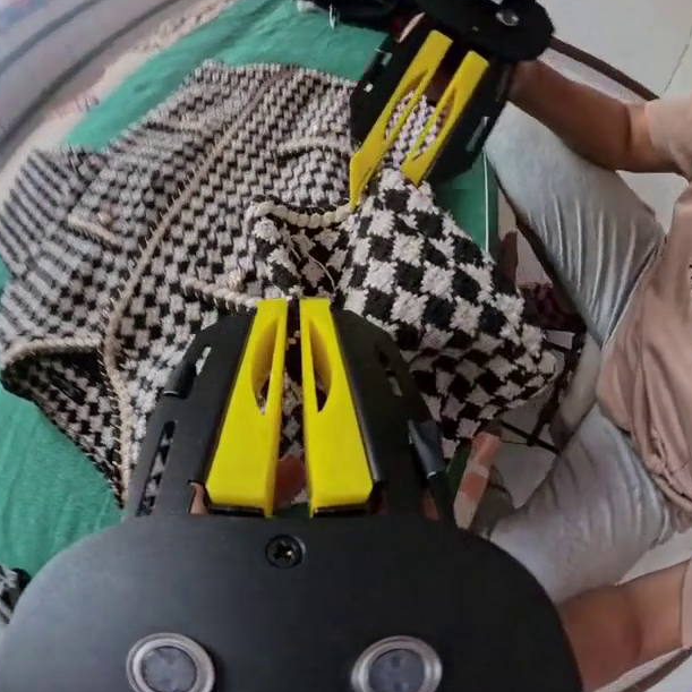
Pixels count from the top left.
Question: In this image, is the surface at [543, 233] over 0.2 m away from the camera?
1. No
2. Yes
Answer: 2

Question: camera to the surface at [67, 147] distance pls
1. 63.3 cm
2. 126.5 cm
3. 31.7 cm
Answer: 3

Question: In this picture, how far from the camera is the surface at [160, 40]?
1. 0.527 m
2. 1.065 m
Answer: 1

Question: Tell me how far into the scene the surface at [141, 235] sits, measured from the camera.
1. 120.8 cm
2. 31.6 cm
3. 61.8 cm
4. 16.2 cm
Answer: 2

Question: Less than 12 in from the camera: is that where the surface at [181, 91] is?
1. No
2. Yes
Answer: 1

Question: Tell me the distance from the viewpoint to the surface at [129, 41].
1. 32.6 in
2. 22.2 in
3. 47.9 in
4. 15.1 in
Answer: 1

